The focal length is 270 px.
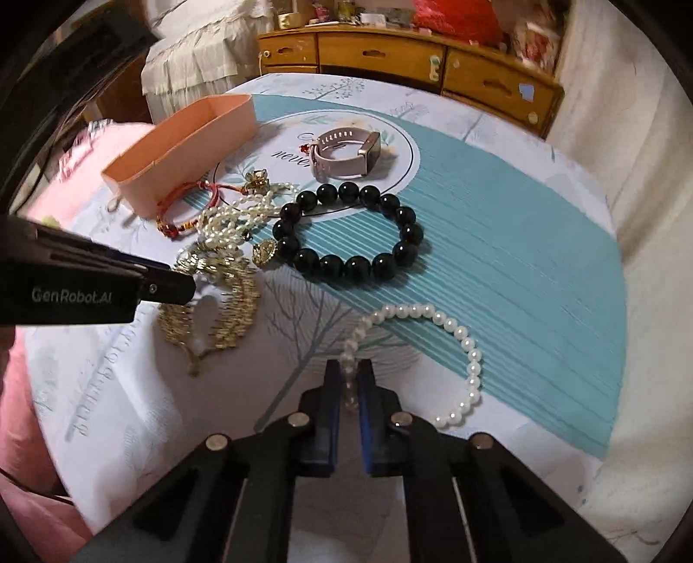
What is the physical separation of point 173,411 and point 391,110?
0.368 meters

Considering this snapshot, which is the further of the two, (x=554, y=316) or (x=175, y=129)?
(x=175, y=129)

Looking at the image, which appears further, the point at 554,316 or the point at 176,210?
the point at 176,210

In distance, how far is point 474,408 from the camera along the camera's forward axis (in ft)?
0.389

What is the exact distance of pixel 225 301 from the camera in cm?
15.1

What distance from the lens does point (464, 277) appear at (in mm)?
154

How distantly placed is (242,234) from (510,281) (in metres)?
0.185

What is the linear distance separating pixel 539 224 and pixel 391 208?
133 mm

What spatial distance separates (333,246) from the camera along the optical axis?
0.547 feet

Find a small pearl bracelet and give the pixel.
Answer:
(433, 347)

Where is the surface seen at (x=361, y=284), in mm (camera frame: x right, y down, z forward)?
(8, -8, 154)

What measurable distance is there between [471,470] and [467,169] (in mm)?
237

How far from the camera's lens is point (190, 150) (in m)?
0.187

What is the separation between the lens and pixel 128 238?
0.186 metres

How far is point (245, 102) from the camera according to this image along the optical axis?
20.6cm

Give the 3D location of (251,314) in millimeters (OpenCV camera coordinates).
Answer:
(-55, 9, 146)

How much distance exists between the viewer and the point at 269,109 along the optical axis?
0.284 m
